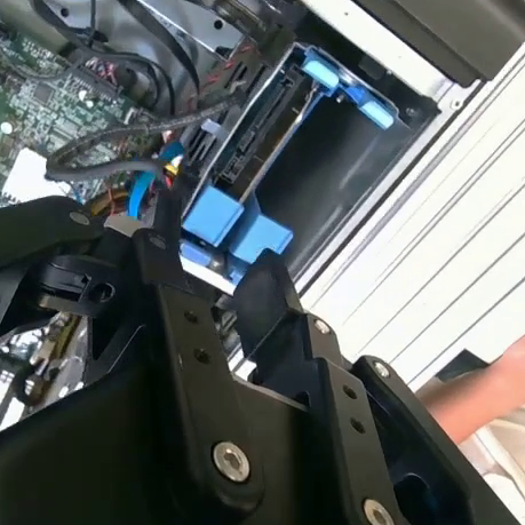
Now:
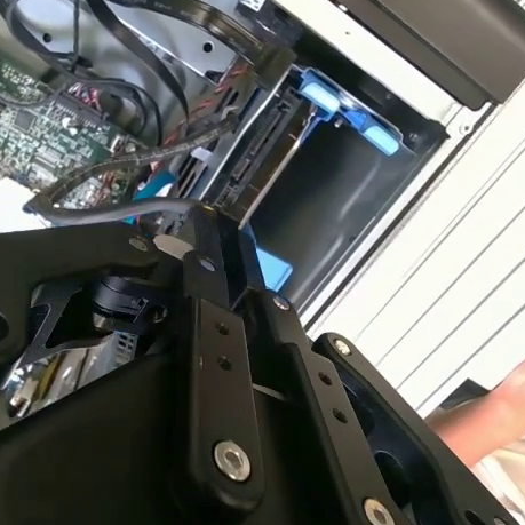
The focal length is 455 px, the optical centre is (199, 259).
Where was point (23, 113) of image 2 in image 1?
[42, 86]
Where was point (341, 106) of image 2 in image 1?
[341, 82]
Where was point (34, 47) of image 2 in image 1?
[53, 22]
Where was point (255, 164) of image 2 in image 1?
[260, 136]
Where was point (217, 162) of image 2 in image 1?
[225, 135]
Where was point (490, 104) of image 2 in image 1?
[479, 81]
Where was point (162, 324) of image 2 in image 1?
moved
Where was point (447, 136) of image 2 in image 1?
[439, 111]
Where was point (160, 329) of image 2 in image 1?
moved
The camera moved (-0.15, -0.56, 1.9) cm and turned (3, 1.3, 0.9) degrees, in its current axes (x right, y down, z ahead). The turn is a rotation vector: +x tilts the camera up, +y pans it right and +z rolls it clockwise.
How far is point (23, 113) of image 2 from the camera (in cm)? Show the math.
In image 1: (42, 86)
Lens distortion: small
Corrected for the turn = (42, 86) rotated by (-3, -1.3, -0.9) degrees = (31, 114)
Parallax in x = 31 − 23 = 8 px, too small to triangulate
Estimated depth ≈ 31.3 cm
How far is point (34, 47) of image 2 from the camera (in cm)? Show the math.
In image 1: (53, 22)
Lens distortion: small
Corrected for the turn = (53, 22) rotated by (-3, -1.3, -0.9) degrees = (42, 52)
Parallax in x = 42 − 34 = 8 px, too small to triangulate
Estimated depth ≈ 30.1 cm
